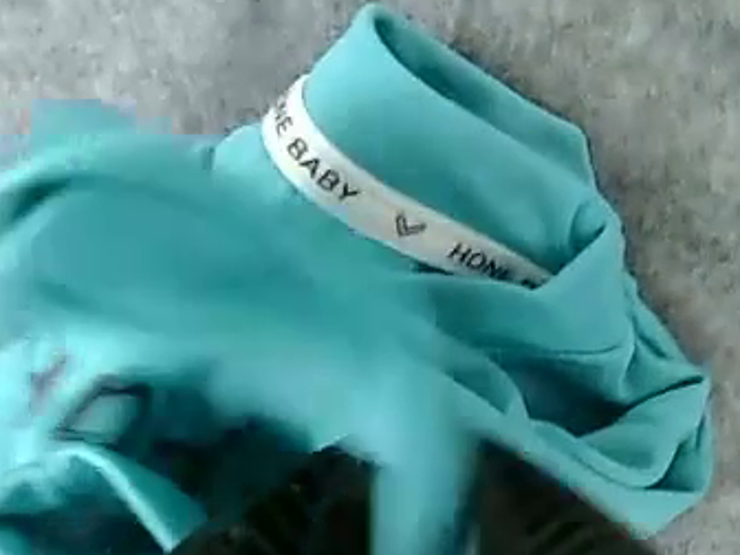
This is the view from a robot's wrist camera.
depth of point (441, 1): 19 cm.
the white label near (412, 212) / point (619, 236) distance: 3 cm.
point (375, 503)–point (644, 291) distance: 9 cm.
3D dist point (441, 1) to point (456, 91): 3 cm.
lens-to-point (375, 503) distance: 12 cm.
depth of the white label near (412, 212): 16 cm.
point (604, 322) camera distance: 16 cm.
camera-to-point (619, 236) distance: 16 cm.
